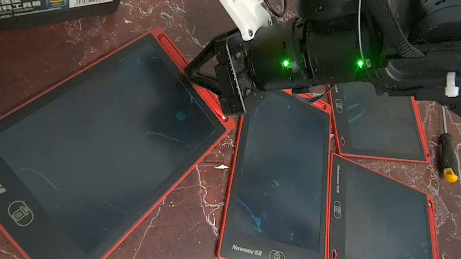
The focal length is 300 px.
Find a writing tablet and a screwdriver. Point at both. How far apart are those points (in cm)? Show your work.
Writing tablet: pixel (68, 168), depth ≈ 27.0 cm
Screwdriver: pixel (449, 163), depth ≈ 54.0 cm
Gap in the image plane ≈ 52.7 cm
Depth gap = 54.0 - 27.0 = 27.0 cm
Distance = √(gap in the image plane² + depth gap²) = √(52.7² + 27.0²) = 59.2 cm
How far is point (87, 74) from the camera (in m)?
0.30
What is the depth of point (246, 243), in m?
0.33
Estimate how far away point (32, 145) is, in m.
0.26
